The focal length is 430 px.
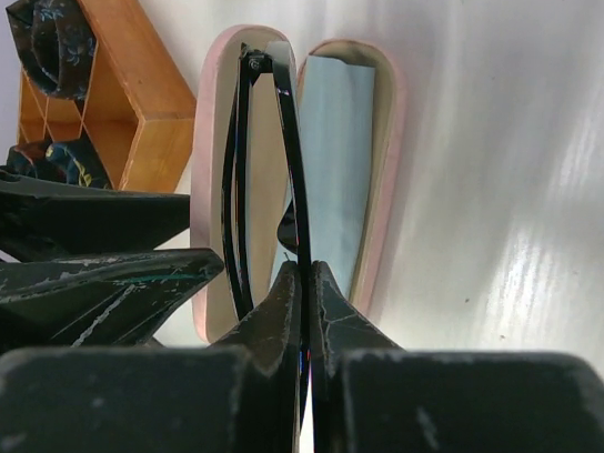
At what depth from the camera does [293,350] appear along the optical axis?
0.076m

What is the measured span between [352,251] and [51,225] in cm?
14.5

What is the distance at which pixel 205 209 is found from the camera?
0.190 m

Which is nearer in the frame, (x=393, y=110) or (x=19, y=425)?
(x=19, y=425)

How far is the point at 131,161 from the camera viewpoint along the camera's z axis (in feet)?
1.036

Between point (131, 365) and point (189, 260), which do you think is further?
point (189, 260)

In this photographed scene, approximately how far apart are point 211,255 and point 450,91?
0.397 ft

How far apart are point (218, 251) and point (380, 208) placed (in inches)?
3.22

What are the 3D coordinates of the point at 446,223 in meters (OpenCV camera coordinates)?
(0.065, -0.001, 0.192)

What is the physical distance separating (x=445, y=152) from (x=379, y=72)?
4.5cm

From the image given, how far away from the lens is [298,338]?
8.4cm

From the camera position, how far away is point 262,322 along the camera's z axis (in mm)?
92

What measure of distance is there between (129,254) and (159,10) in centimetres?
25.5

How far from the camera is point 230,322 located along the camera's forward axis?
8.69 inches

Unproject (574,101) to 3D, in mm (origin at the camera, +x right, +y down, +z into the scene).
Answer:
(95, -44, 147)

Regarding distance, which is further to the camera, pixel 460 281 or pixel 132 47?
pixel 132 47

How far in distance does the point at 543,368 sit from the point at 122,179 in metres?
0.340

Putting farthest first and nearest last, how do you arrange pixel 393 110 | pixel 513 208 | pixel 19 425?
pixel 393 110
pixel 513 208
pixel 19 425

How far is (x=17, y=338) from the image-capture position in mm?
158

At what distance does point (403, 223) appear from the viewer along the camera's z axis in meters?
0.210

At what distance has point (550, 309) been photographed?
0.546 ft

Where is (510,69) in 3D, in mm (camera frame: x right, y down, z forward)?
(79, -59, 160)

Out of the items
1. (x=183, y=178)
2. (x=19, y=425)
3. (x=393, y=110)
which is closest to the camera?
(x=19, y=425)
